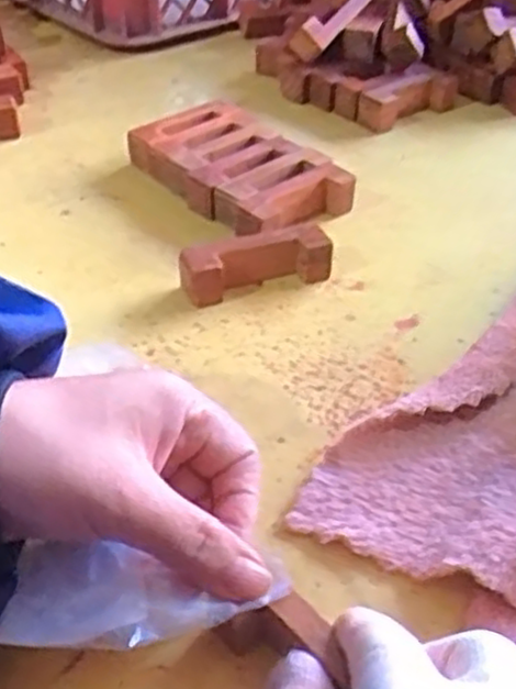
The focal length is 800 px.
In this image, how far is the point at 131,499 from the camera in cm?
23.4

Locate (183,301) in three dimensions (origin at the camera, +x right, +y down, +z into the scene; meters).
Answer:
(-0.038, -0.021, 0.411)

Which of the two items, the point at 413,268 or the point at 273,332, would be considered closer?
the point at 273,332

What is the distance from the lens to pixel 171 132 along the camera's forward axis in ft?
1.688

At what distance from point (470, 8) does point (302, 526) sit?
1.546 ft

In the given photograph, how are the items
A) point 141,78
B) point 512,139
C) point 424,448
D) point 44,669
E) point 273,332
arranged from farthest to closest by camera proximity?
point 141,78 → point 512,139 → point 273,332 → point 424,448 → point 44,669

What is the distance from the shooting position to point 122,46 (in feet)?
2.216

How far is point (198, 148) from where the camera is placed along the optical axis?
0.499m

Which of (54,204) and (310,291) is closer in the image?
(310,291)

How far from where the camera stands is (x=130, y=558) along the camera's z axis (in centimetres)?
25.4

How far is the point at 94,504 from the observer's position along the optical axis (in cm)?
23.0

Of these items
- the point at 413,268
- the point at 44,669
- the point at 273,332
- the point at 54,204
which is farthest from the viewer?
the point at 54,204

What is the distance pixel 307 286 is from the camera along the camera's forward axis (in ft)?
1.394

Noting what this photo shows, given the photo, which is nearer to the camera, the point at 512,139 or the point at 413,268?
the point at 413,268

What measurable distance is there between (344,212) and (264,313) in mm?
109

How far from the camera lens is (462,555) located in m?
0.268

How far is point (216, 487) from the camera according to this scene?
0.273 meters

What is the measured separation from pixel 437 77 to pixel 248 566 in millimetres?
459

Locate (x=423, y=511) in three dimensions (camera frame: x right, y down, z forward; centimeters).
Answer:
(6.3, 6.3, 30.0)

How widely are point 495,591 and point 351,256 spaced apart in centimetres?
23.1

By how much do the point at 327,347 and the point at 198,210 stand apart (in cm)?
14.7

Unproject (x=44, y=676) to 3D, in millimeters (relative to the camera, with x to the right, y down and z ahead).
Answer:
(-70, 108, 253)
